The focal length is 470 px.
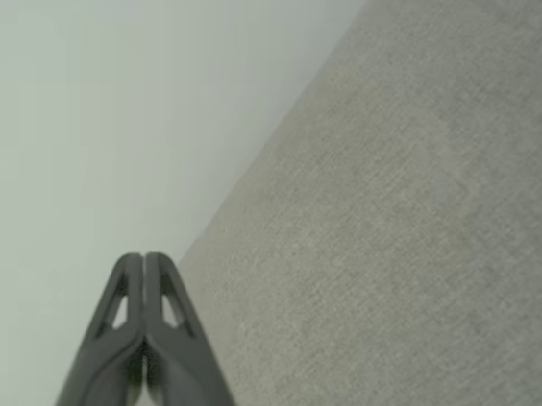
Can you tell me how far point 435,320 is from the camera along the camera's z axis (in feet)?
0.699

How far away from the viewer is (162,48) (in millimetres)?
556

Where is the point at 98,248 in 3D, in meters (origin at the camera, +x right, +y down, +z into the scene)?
(-0.256, 0.066, 0.676)

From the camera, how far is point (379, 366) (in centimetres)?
22.2

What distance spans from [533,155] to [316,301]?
11.9cm

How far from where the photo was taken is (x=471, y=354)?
19.6cm

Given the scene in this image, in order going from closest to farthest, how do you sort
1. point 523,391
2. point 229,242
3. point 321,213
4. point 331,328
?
point 523,391 < point 331,328 < point 321,213 < point 229,242

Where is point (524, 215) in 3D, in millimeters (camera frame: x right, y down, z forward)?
(92, 5, 206)

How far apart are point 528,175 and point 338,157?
12.6cm

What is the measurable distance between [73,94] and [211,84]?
0.563 feet

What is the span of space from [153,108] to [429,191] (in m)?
0.420

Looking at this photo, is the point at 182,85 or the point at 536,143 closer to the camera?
the point at 536,143

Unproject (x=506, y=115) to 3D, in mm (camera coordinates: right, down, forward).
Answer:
(96, -36, 234)

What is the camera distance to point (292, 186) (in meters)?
0.358

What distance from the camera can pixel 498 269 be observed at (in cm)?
20.3

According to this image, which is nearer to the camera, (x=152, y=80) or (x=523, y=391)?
(x=523, y=391)

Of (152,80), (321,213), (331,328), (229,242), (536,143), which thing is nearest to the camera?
(536,143)

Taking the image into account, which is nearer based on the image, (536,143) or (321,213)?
(536,143)

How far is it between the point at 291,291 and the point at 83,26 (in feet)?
1.346

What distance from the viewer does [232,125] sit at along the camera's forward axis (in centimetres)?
62.1

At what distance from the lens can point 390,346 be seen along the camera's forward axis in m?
0.223

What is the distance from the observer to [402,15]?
1.128ft

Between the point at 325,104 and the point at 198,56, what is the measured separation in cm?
24.7
